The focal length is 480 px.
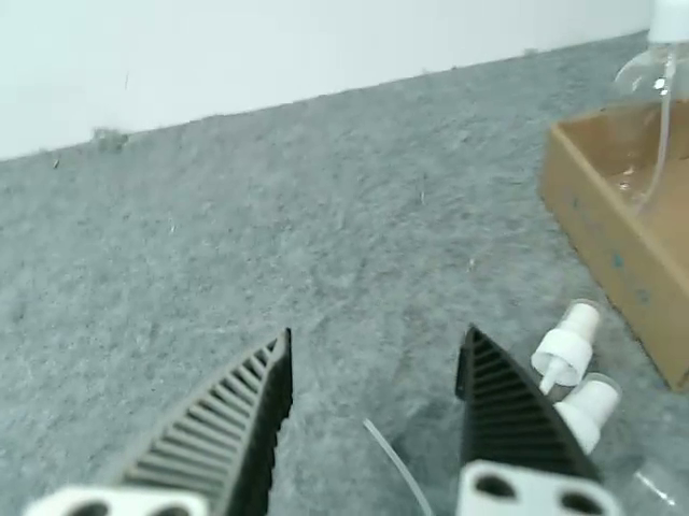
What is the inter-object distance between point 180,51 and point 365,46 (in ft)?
0.510

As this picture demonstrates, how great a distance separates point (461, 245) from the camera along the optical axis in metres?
0.282

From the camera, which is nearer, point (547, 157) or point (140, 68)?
point (547, 157)

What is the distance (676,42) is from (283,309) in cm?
22.6

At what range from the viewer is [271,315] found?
0.894 feet

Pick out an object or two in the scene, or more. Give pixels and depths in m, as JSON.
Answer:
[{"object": "box wall", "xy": [619, 231], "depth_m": 0.224}]

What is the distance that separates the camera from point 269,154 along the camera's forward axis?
37.1 centimetres

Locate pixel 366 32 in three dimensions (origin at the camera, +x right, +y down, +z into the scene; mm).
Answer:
(19, -195, 409)

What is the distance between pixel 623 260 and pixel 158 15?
377 mm

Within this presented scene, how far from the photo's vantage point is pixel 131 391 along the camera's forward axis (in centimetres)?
25.8

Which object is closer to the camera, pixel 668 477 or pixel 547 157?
pixel 668 477

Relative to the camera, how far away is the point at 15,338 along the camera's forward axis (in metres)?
0.295

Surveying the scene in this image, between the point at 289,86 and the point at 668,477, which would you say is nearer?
the point at 668,477

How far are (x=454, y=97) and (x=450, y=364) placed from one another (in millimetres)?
236

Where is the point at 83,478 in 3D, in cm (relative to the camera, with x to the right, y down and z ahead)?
(-12.5, 10.3, 23.3)

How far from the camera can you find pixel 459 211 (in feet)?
0.983

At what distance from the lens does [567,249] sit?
10.52 inches

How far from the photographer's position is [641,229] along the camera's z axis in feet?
0.694
